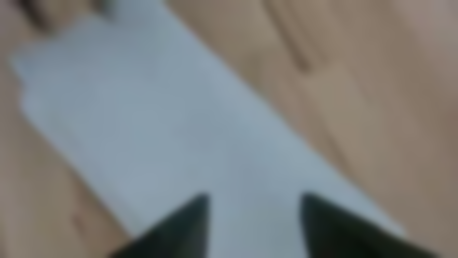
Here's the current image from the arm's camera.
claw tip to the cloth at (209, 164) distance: 7.7 cm
